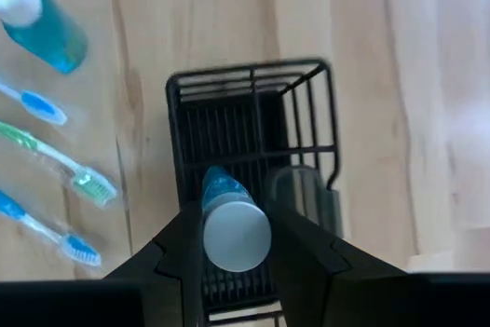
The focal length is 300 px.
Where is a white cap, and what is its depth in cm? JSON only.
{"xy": [238, 233], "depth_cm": 9.1}
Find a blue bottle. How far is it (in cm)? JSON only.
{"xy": [39, 26], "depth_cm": 16.0}
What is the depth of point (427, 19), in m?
0.240
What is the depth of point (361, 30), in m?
0.237
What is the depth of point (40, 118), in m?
0.221
